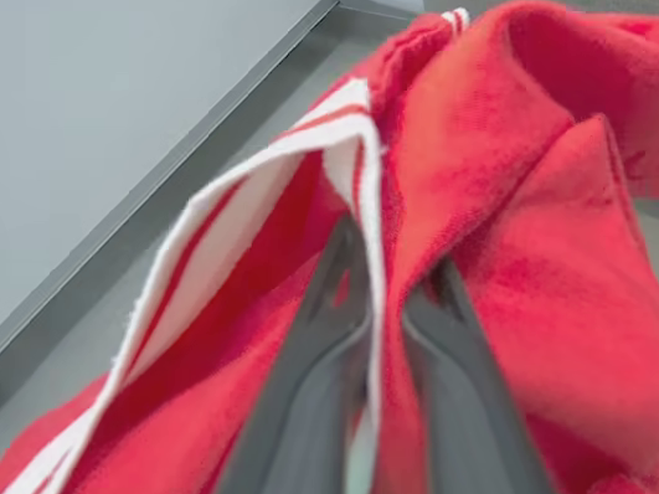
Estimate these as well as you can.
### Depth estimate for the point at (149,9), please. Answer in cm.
51.5 cm

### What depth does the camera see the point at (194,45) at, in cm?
56.5 cm

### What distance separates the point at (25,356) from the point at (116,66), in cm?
28.3 cm

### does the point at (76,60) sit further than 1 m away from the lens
no

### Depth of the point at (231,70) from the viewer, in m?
0.608 m

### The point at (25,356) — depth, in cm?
58.7 cm

